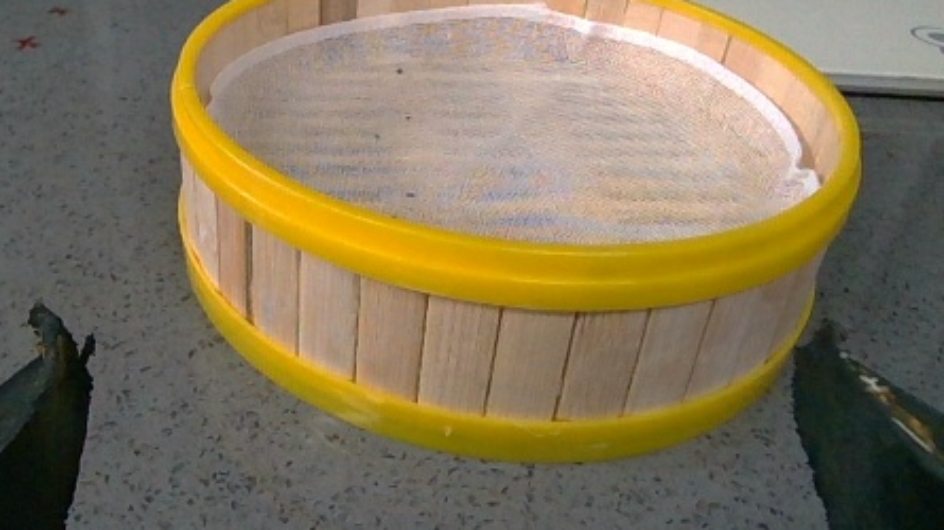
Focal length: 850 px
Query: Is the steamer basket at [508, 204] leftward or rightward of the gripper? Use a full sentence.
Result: To center on the steamer basket at [508, 204], the arm must translate right.
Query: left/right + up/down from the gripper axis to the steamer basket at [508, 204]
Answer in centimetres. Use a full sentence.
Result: In the tool frame, pointing the fingers straight at the steamer basket at [508, 204] calls for a shift of 4.1 cm to the right and 7.3 cm down.
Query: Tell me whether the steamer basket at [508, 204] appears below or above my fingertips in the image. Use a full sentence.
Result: In the image, the steamer basket at [508, 204] is above the fingertips.
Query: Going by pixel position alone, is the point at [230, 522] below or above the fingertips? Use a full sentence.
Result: The point at [230, 522] appears below the fingertips in the shot.
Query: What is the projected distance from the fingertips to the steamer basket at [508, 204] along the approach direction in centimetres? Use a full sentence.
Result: The remaining forward travel before the fingers are even with the steamer basket at [508, 204] is 16.2 cm.
